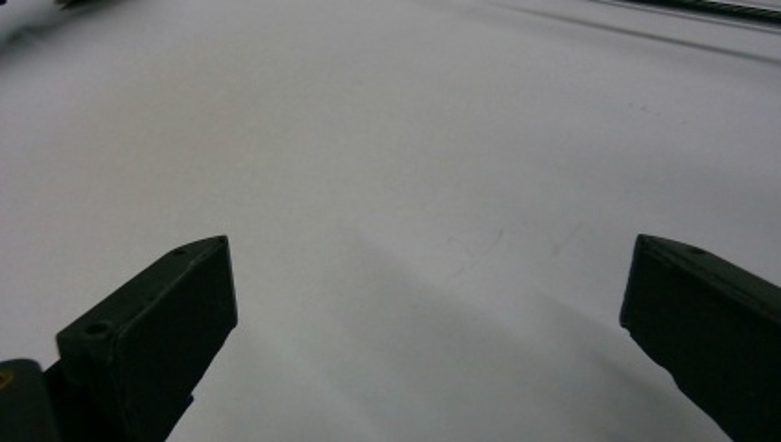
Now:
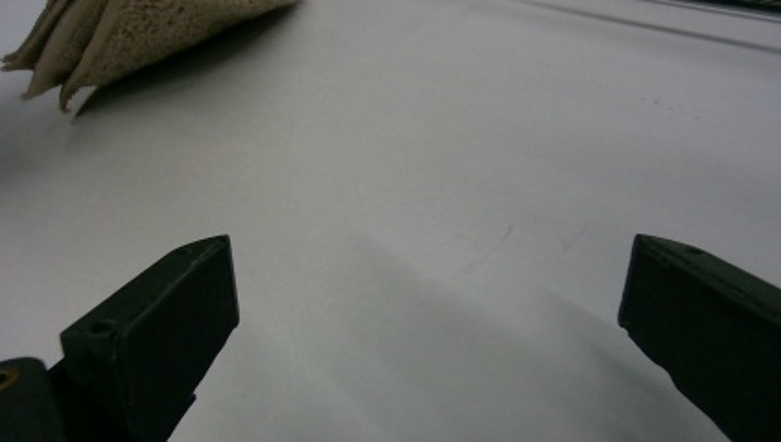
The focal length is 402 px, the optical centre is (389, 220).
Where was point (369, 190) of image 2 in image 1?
[363, 194]
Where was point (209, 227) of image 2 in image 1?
[205, 228]
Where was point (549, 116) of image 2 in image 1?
[541, 122]
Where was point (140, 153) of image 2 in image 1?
[133, 157]
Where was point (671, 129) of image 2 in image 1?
[660, 135]
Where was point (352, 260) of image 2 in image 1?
[346, 264]
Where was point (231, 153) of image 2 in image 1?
[225, 158]
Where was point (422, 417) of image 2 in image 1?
[416, 420]
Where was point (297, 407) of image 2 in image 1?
[291, 412]
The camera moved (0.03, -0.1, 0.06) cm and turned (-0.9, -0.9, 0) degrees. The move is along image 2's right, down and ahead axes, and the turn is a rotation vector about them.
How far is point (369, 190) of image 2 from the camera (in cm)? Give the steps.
In image 1: (363, 194)
Lens distortion: small
Corrected for the turn = (363, 194) rotated by (0.9, 0.9, 0) degrees = (369, 188)
Parallax in y = 188 - 190 = -2 px, too small to triangulate
Depth ≈ 16.0 cm
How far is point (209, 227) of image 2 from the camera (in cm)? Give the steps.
In image 1: (205, 228)
Lens distortion: small
Corrected for the turn = (205, 228) rotated by (0.9, 0.9, 0) degrees = (213, 222)
Parallax in y = 222 - 227 = -5 px, too small to triangulate
Depth ≈ 16.8 cm
